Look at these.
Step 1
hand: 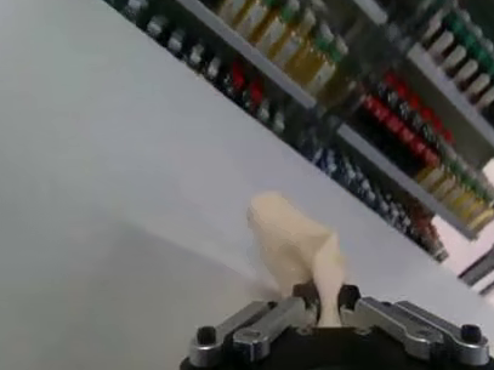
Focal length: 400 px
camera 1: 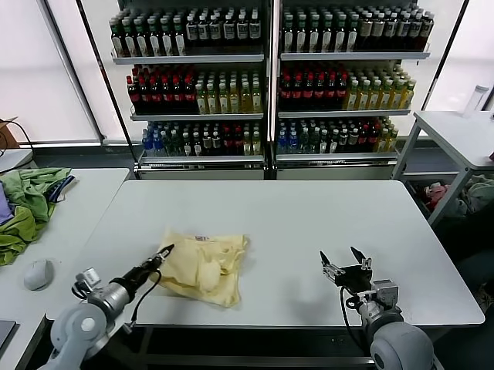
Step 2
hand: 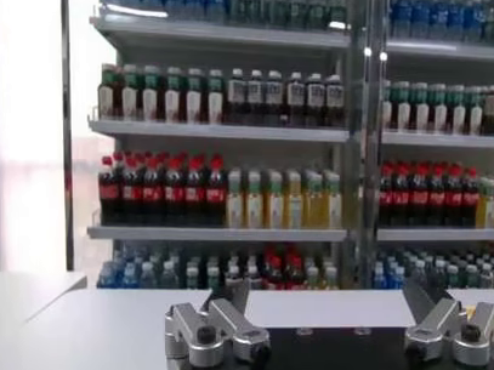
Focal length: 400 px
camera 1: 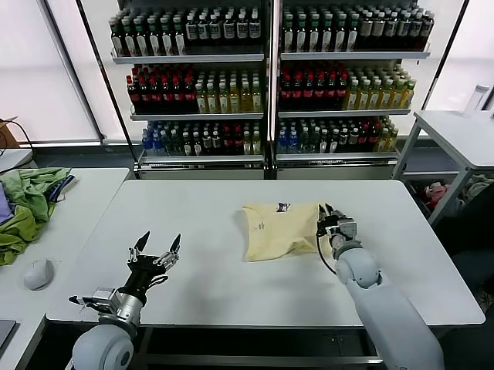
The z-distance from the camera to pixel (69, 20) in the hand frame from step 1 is 41.3 cm.
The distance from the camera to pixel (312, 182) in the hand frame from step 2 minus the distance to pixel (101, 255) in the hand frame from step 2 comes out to -34.8 cm.
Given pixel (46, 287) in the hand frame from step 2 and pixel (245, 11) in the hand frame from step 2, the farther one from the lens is pixel (245, 11) in the hand frame from step 2.
